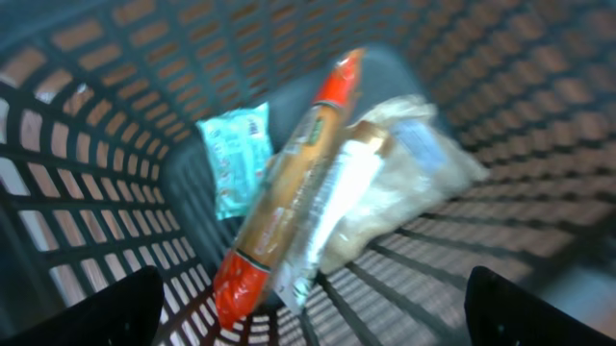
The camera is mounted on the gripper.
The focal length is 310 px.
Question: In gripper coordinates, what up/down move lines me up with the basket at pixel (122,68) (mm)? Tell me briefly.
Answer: Move 41 mm up.

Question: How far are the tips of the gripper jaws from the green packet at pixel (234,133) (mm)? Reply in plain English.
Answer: Straight-line range from the fingertips to the green packet at pixel (234,133): 296 mm.

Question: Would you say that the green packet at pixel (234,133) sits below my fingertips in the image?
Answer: No.

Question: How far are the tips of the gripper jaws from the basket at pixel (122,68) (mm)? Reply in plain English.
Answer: Straight-line range from the fingertips to the basket at pixel (122,68): 226 mm.

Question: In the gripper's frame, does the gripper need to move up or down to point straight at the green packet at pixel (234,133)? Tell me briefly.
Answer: You'd move down.

